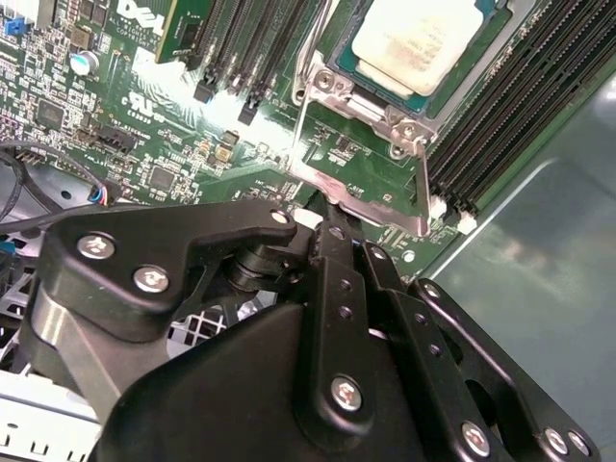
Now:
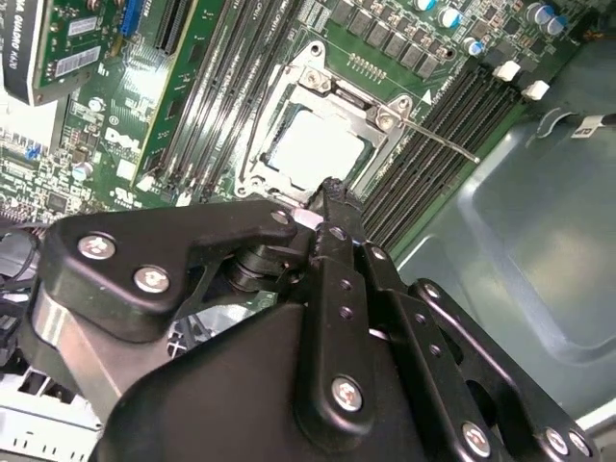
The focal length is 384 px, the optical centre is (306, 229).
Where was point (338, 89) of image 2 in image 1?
out of view
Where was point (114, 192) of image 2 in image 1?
[127, 100]
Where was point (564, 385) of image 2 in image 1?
out of view
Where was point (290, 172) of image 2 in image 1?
[373, 62]
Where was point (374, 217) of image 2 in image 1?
[476, 136]
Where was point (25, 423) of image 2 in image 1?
[6, 412]
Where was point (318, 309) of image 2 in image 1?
on the gripper
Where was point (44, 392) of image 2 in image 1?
[31, 370]
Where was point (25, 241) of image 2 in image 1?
[9, 174]
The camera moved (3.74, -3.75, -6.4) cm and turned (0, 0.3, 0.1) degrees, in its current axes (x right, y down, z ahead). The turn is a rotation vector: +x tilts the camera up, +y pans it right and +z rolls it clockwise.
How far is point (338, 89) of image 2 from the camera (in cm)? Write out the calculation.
In image 1: out of view, so can't triangulate
Depth ≈ 20.2 cm
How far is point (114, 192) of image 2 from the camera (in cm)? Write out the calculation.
In image 1: (127, 100)
Lens distortion: small
Without the rotation = (127, 100) rotated by (0, -0.3, -0.1) degrees = (124, 100)
Parallax in y = 100 − 192 = -92 px
Pixels from centre = 100 − 229 = -129 px
Depth = (focal length × move down − pixels from centre × move ahead) / parallax = (384 × (-3.75) − (-129) × (-6.4)) / (-92) = (-1440 − 825.6) / (-92) = -2265.6 / (-92) = 24.6 cm
